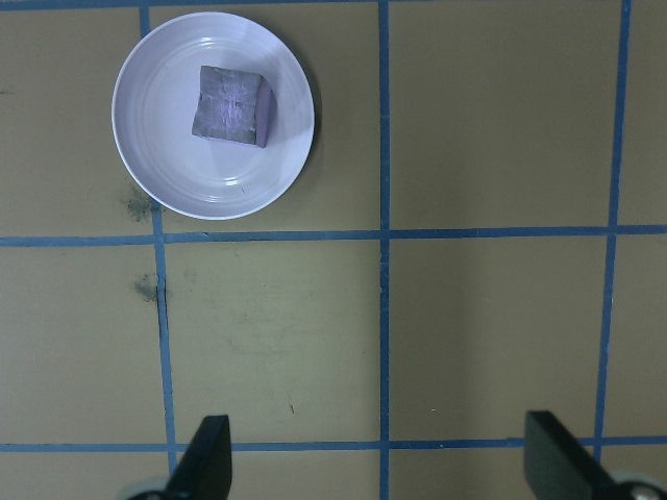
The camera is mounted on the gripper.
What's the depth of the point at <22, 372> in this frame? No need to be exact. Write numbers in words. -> twenty-one inches
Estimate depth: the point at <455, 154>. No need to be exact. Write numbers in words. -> twenty inches
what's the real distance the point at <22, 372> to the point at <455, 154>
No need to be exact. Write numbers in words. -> twenty-one inches
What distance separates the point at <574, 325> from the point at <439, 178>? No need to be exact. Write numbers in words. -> nine inches
